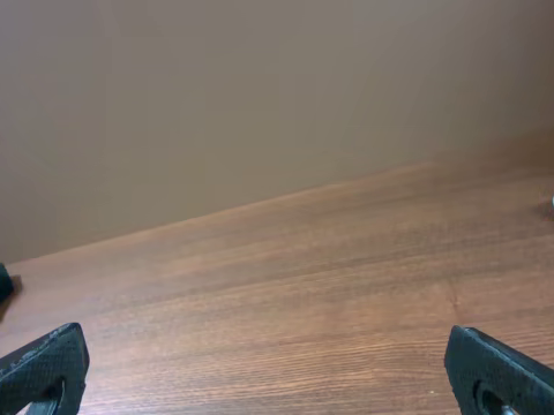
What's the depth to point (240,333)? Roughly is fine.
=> 37 centimeters.
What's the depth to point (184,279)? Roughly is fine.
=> 50 centimeters.
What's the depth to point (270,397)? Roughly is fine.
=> 30 centimeters.
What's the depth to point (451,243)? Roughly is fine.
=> 39 centimeters.
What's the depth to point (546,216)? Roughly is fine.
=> 38 centimeters.
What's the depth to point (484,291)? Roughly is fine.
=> 32 centimeters.
